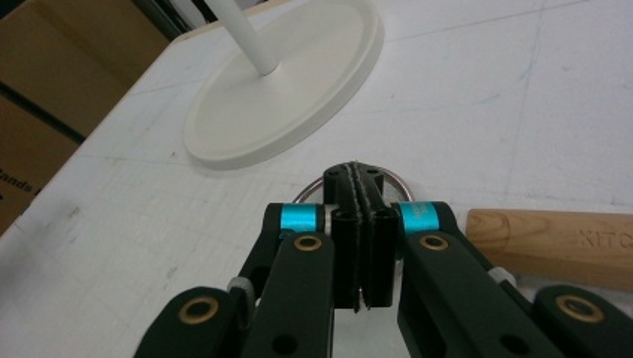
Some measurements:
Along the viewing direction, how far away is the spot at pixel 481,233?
roughly 114 mm

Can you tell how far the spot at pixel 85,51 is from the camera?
roughly 1614 mm

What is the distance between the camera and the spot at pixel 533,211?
roughly 111 mm

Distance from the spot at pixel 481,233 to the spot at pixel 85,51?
roughly 2039 mm

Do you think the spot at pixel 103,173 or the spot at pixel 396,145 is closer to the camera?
the spot at pixel 396,145

